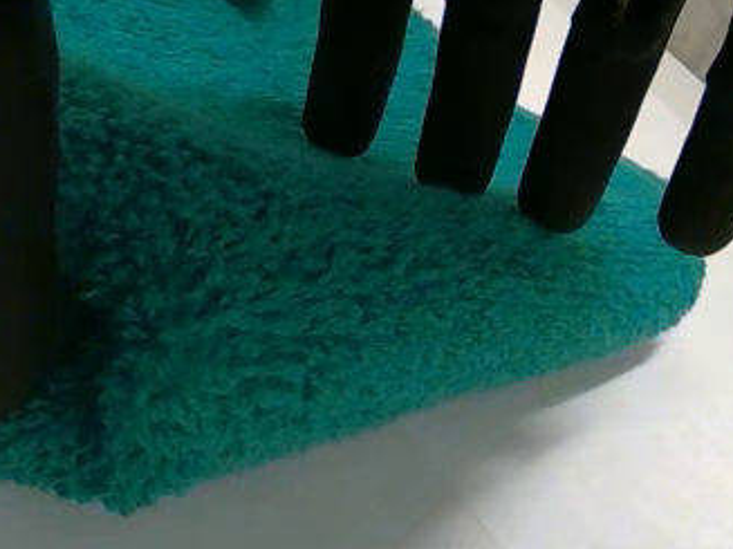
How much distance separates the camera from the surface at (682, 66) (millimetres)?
Around 654 mm.

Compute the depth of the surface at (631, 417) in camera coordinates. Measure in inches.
Around 8.6 in.

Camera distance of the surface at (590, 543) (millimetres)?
Around 175 mm.

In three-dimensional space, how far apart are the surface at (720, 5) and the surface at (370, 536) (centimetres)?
Around 60.9 cm.

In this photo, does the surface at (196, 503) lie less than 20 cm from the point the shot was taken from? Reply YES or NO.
YES.

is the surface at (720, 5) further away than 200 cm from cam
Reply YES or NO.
NO.

